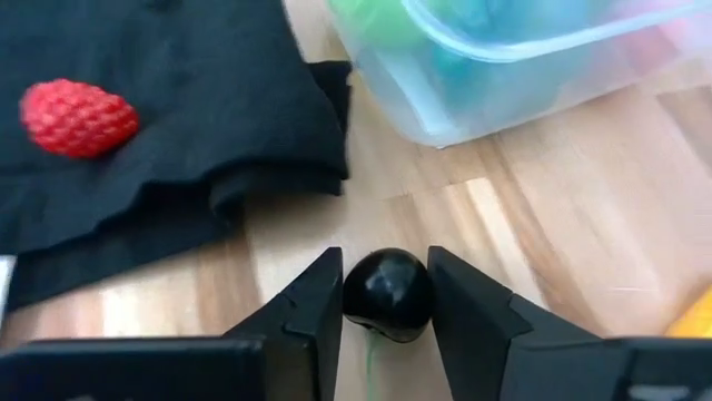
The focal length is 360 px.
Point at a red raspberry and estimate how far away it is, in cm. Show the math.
Location: (77, 116)
Opposite edges: (69, 157), (86, 83)
Span in pixels = √((86 − 69)² + (157 − 83)²) = 76 px
Physical span ≈ 2.3 cm
Distance = focal length × physical span ÷ span in pixels = 360 × 2.3 ÷ 76 = 10.9 cm
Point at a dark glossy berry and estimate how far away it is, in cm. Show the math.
Location: (387, 292)
Opposite edges: (350, 273), (432, 310)
Span in pixels = √((432 − 350)² + (310 − 273)²) = 90 px
Physical span ≈ 2.3 cm
Distance = focal length × physical span ÷ span in pixels = 360 × 2.3 ÷ 90 = 9.2 cm
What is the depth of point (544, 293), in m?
0.12
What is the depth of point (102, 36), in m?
0.13
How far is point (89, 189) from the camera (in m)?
0.11
